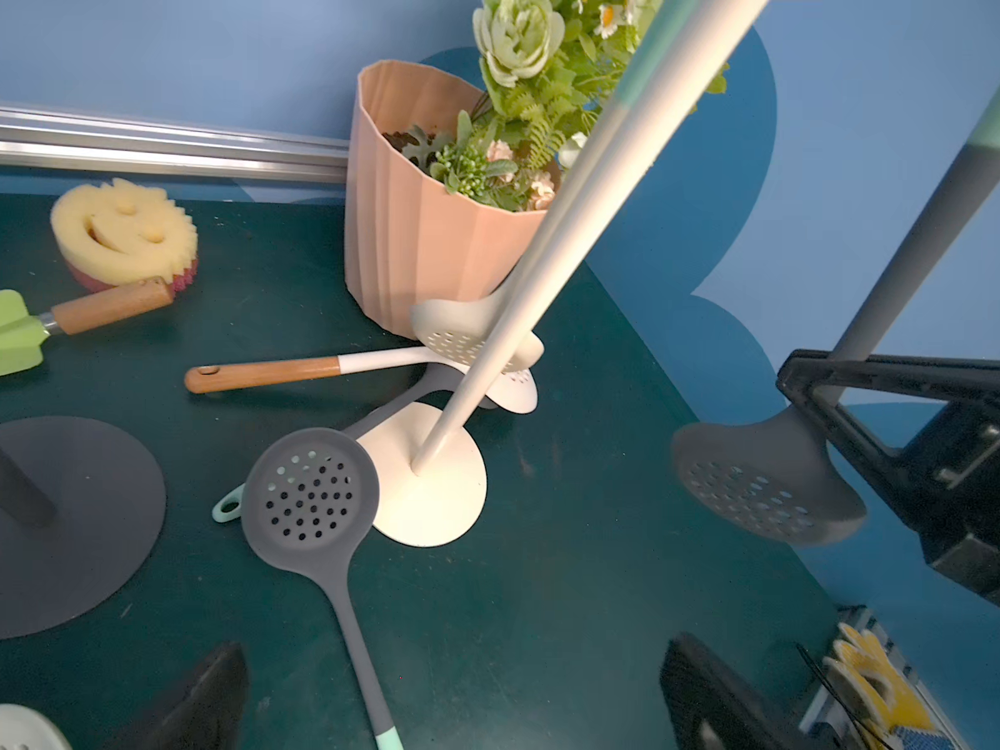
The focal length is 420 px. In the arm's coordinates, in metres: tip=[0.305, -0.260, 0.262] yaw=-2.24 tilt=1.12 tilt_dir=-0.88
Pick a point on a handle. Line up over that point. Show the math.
Handle: at (119, 303)
Spot straight below the gripper: (308, 693)
Offset right in the image ~ -0.195 m
Offset up in the image ~ 0.237 m
Image right, in the arm's axes = (cos(yaw), sin(yaw)) = (cos(-2.24), sin(-2.24)) = (-0.620, -0.784)
Image up, in the arm's axes = (-sin(yaw), cos(yaw)) = (0.784, -0.620)
Move = offset right * image right + offset up * image up = -0.195 * (-0.620, -0.784) + 0.237 * (0.784, -0.620) = (0.307, 0.006) m
Target = tip + move = (0.305, -0.260) + (0.307, 0.006) = (0.612, -0.254) m
Distance to move = sqrt(0.307**2 + 0.006**2) = 0.307 m
Lined up before moving (within 0.02 m)? 0.307 >= 0.02, so no
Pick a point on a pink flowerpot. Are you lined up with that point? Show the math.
Pink flowerpot: at (431, 245)
Spot straight below the gripper: (308, 693)
Offset right in the image ~ 0.025 m
Offset up in the image ~ 0.290 m
Image right, in the arm's axes = (cos(yaw), sin(yaw)) = (cos(-2.24), sin(-2.24)) = (-0.620, -0.784)
Image up, in the arm's axes = (-sin(yaw), cos(yaw)) = (0.784, -0.620)
Move = offset right * image right + offset up * image up = 0.025 * (-0.620, -0.784) + 0.290 * (0.784, -0.620) = (0.212, -0.199) m
Target = tip + move = (0.305, -0.260) + (0.212, -0.199) = (0.517, -0.459) m
Distance to move = sqrt(0.212**2 + (-0.199)**2) = 0.291 m
Lined up (within 0.02 m)? 0.291 >= 0.02, so no
